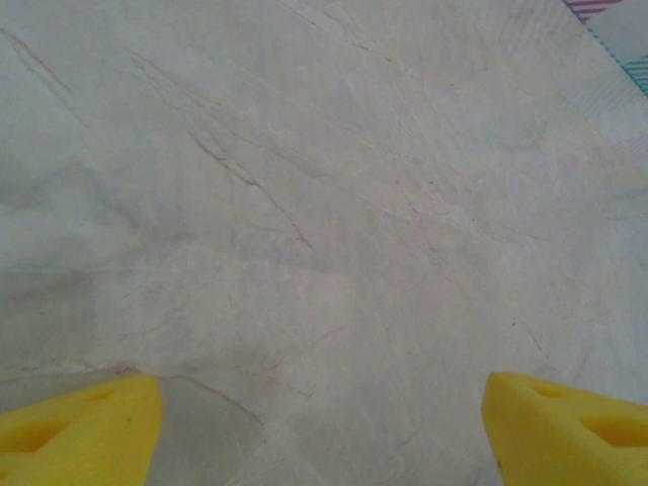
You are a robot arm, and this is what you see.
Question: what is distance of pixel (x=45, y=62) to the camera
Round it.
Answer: 9 centimeters

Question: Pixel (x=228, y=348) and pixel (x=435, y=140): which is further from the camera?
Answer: Pixel (x=435, y=140)

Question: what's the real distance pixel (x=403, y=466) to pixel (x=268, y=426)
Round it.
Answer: 6 centimeters

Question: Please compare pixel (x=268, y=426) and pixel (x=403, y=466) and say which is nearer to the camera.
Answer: Pixel (x=268, y=426)

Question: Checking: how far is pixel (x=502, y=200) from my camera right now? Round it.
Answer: 21 centimeters

